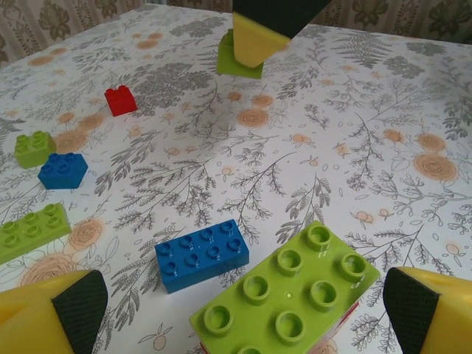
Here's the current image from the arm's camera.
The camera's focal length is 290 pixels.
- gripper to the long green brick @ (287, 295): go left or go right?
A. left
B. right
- B.
